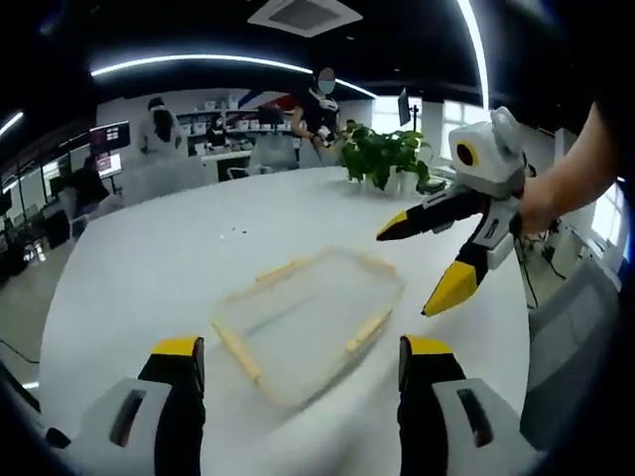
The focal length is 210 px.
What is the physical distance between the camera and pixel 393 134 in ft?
2.161

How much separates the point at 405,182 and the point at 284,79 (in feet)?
19.297

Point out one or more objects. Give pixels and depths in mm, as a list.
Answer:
- white table (149, 268): 305 mm

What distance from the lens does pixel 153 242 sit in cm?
39.4

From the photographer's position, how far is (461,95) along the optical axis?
3.473m

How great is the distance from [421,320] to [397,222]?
0.440 feet

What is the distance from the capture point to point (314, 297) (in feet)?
0.913

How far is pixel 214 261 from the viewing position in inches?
13.51

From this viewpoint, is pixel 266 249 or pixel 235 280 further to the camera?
pixel 266 249

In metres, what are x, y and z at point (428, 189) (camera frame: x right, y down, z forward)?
(0.546, -0.237, 0.857)

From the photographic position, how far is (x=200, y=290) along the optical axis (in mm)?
275

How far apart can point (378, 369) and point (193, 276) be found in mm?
297

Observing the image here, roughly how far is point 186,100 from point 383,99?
5.458 metres

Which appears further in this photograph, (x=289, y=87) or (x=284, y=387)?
(x=289, y=87)

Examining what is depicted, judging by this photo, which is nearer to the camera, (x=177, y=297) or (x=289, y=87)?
(x=177, y=297)

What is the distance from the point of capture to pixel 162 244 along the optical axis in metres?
0.387

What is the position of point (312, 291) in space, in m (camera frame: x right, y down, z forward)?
(0.001, 0.071, 0.290)

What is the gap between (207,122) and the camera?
4247mm
